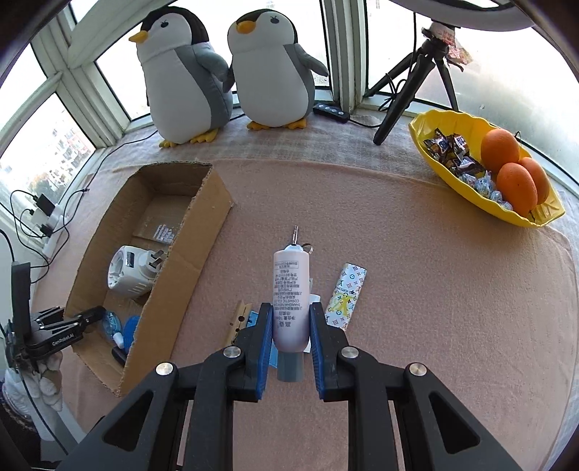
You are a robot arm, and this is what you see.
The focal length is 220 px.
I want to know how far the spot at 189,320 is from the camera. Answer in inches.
8.5 inches.
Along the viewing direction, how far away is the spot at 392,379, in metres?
0.065 metres.
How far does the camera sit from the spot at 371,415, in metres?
0.047 metres.
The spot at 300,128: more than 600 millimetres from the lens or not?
No.
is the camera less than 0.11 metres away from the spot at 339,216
No.
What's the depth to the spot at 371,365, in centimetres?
6.9 centimetres.
